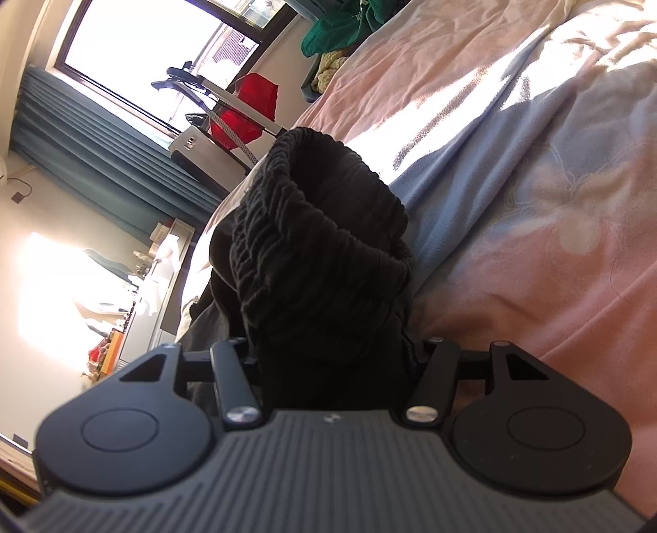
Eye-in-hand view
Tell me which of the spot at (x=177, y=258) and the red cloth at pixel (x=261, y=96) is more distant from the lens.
spot at (x=177, y=258)
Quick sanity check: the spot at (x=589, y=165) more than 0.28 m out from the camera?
Nope
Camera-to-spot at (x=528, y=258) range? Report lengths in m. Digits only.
0.14
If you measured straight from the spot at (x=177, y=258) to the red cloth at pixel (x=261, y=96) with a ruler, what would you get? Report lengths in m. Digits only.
1.03
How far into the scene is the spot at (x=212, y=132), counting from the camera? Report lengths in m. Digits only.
1.28
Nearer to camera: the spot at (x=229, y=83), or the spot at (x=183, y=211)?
spot at (x=229, y=83)
